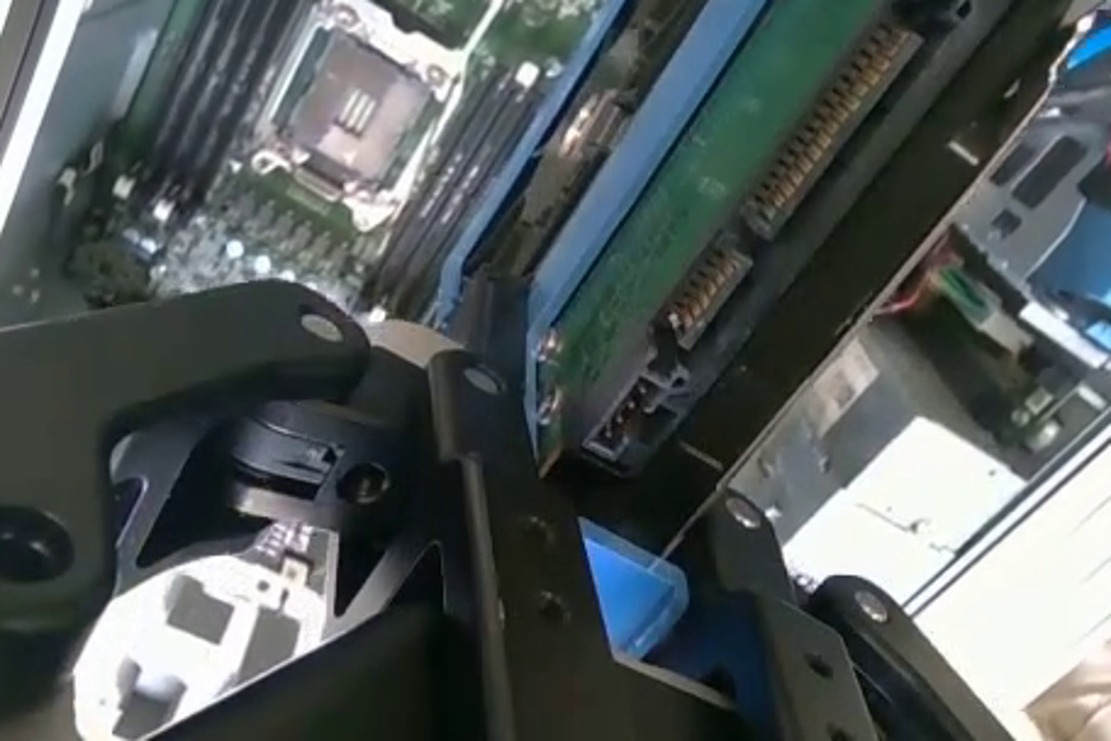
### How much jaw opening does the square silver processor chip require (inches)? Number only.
2.0

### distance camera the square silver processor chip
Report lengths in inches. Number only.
18.2

